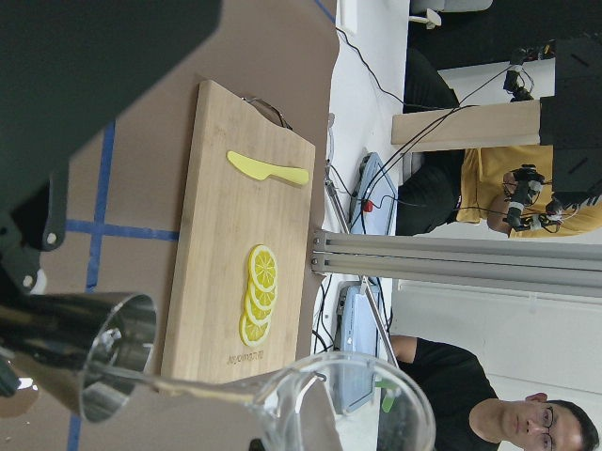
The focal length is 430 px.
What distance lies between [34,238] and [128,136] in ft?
0.799

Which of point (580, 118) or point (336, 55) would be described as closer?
point (336, 55)

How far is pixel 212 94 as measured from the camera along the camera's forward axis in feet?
1.527

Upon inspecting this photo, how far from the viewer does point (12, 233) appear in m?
0.163

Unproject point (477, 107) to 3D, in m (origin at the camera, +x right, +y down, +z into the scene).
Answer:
(0.487, -0.324, 1.208)

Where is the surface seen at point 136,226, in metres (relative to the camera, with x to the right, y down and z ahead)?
(-0.155, 0.003, 0.409)

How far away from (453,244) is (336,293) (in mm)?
463

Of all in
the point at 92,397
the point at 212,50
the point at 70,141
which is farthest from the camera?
the point at 212,50

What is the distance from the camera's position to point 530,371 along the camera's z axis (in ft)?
7.231

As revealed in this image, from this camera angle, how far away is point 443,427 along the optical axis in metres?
1.445

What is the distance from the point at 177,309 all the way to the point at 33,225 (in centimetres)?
27.6

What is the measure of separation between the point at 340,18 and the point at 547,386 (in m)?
2.069

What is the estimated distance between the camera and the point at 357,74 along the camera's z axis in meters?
1.092

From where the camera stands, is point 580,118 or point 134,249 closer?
point 134,249

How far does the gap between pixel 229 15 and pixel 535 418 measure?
141.1cm

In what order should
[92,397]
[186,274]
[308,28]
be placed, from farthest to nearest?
[308,28] → [186,274] → [92,397]

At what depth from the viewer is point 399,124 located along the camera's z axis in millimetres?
1309

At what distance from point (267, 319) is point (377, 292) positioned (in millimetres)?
655

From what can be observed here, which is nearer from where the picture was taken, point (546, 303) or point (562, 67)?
point (562, 67)

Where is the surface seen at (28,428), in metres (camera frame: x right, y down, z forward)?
(-0.207, 0.156, 0.328)

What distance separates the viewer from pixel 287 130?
0.595 m

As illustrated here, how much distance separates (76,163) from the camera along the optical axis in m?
0.356

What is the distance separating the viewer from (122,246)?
396 mm
